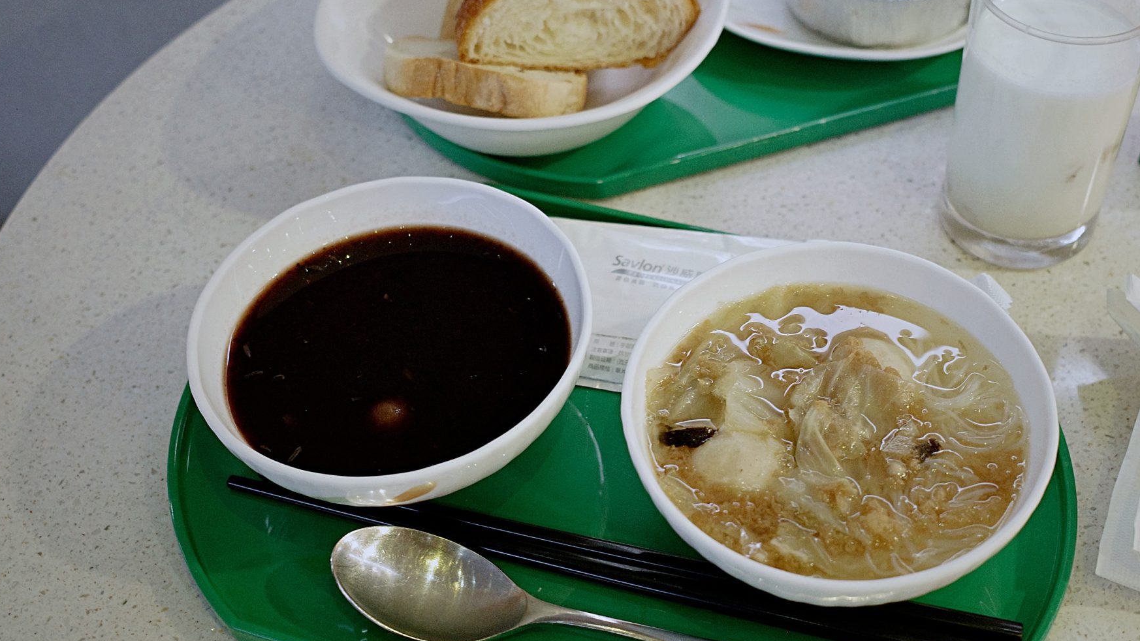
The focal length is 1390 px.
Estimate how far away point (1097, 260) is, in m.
0.488
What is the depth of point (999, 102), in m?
0.450
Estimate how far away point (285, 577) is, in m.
0.393
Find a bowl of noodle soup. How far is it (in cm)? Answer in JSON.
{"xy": [839, 422], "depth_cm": 38.4}
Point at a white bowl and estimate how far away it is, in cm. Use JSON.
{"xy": [859, 275], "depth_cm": 42.3}
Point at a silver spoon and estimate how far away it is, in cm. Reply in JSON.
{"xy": [498, 606], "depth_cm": 37.6}
